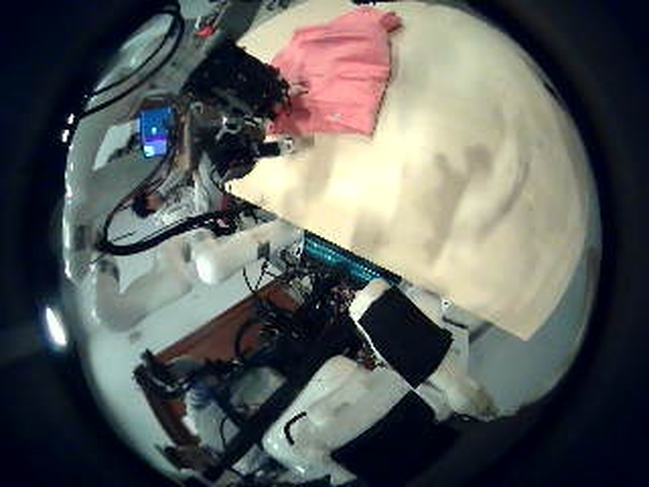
Checking the spot at (x=205, y=311) against the spot at (x=394, y=136), the one with less depth is the spot at (x=394, y=136).
The spot at (x=181, y=268) appears at a camera distance of 10.4 in.
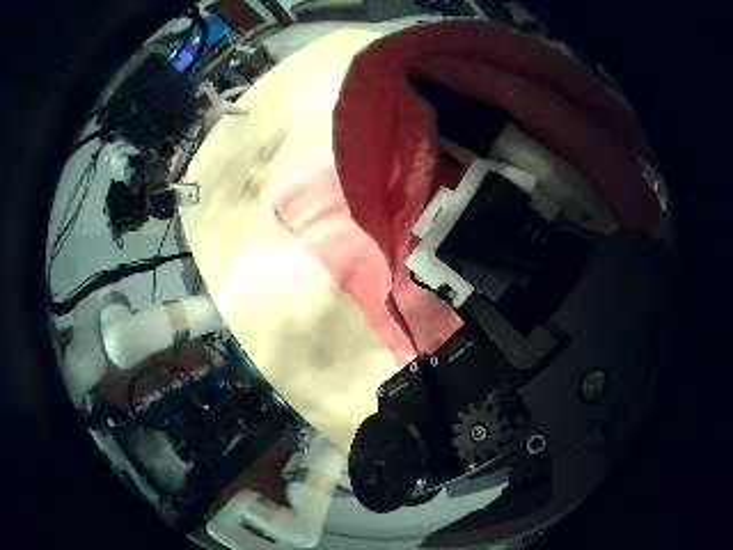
The spot at (x=303, y=232) appears at a camera distance of 9.6 in.
